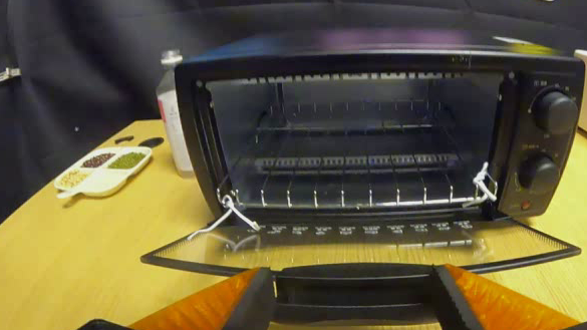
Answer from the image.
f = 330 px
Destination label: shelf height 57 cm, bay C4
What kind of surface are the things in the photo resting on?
A light wooden tabletop

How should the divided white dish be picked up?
Keep it level and lift it gently so the contents of its compartments don't spill or mix.

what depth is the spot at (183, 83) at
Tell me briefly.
The camera is 23.5 cm from the spot at (183, 83).

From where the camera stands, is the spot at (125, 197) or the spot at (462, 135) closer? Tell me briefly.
The spot at (462, 135) is nearer the lens.

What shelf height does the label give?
57 cm

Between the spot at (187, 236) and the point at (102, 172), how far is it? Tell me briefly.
Around 23.9 cm, point to point.

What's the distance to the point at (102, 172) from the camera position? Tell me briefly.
It's about 45.2 cm away.

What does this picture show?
A black toaster oven with its glass door open stands on a wooden table, with a divided white dish and a bottle to its left and a gripper in the foreground.

